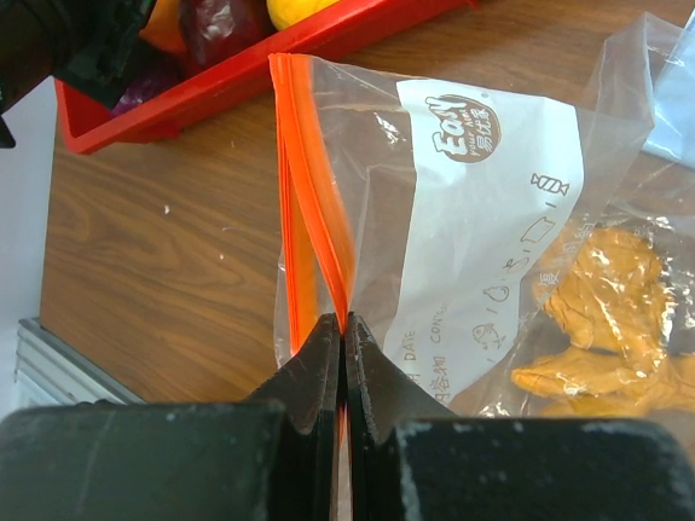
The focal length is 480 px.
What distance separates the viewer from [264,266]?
419 mm

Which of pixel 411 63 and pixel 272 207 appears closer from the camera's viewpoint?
pixel 411 63

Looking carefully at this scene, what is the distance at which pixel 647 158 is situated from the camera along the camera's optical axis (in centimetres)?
26.0

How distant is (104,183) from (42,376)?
0.30 meters

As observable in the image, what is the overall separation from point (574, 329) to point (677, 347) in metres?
0.05

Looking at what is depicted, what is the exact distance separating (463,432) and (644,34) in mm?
306

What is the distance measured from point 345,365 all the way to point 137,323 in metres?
0.48

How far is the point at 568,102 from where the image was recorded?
0.930 feet

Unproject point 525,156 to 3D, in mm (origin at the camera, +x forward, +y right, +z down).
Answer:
(207, 77, -45)

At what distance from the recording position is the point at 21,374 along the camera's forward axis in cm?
66.2

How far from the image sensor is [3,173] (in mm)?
563

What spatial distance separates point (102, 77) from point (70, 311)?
36.6cm

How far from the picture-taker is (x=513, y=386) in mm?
277

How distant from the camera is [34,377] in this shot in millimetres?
644

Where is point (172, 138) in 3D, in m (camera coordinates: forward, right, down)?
(0.468, -0.173, -0.120)

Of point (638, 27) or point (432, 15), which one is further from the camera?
point (432, 15)

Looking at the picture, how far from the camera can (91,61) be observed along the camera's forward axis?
12.44 inches

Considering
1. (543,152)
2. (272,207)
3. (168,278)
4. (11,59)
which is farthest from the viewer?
(168,278)

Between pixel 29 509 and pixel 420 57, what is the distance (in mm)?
347

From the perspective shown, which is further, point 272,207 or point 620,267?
point 272,207

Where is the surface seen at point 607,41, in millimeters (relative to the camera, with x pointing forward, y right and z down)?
(271, 149, -125)

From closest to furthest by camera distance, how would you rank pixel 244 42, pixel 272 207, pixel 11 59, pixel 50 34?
pixel 11 59
pixel 50 34
pixel 244 42
pixel 272 207

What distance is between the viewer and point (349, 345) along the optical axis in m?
0.12
